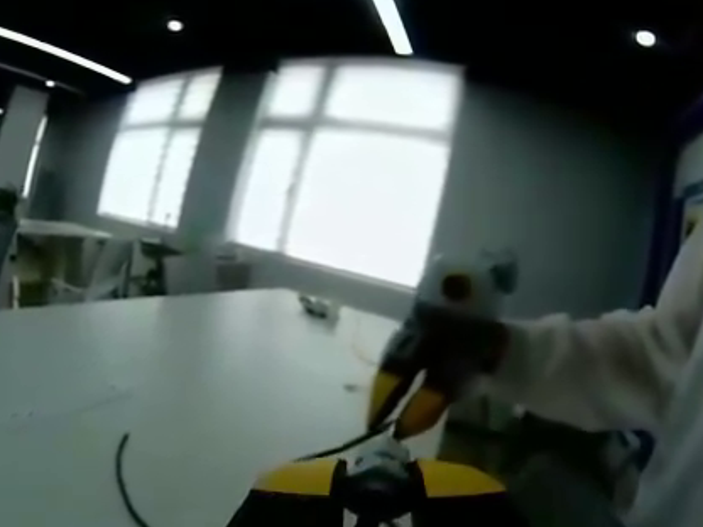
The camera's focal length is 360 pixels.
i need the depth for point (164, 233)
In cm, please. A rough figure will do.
roughly 317 centimetres
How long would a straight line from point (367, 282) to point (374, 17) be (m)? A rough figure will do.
roughly 2.12 metres
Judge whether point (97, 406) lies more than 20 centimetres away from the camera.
yes
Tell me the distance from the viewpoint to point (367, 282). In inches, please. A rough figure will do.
roughly 101 inches
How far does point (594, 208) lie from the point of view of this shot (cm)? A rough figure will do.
roughly 203 centimetres
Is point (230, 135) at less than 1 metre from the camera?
no
